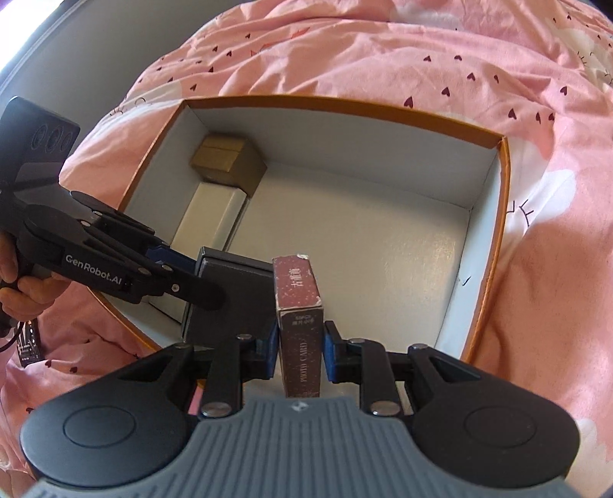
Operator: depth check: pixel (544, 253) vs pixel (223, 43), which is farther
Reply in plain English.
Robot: From the camera's viewpoint, the farther of pixel (544, 253) and pixel (223, 43) is pixel (223, 43).
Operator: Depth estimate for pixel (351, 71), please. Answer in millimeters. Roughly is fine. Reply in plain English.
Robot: From where the picture was taken, pixel (351, 71) is about 286 millimeters away.
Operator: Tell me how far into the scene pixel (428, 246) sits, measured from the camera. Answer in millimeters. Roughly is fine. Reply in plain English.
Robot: From where the picture was taken, pixel (428, 246) is about 249 millimeters away.
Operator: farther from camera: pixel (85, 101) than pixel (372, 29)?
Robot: yep
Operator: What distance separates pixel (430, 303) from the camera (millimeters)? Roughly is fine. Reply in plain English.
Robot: The camera is separated from pixel (430, 303) by 235 millimeters.
